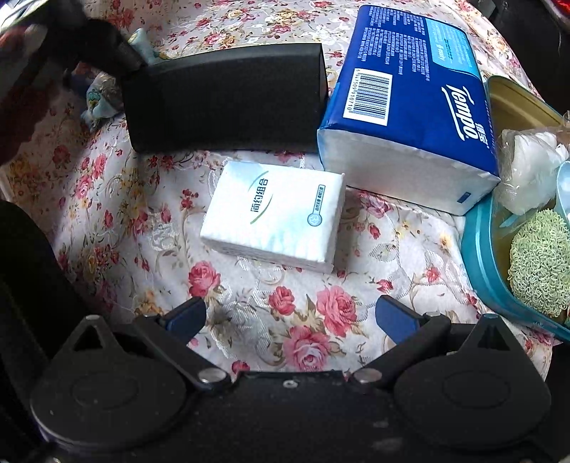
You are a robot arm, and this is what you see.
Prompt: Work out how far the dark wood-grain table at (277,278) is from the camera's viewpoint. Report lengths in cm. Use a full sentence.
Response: I'd need a view that shows the dark wood-grain table, and this one doesn't.

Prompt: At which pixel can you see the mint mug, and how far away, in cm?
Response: No mint mug in view, so I can't say.

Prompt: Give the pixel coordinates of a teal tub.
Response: (477,256)

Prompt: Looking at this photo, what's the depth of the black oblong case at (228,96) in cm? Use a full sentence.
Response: Along the camera's viewing axis, the black oblong case at (228,96) is 15.5 centimetres out.

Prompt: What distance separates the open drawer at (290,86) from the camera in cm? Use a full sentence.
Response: I can't see the open drawer here.

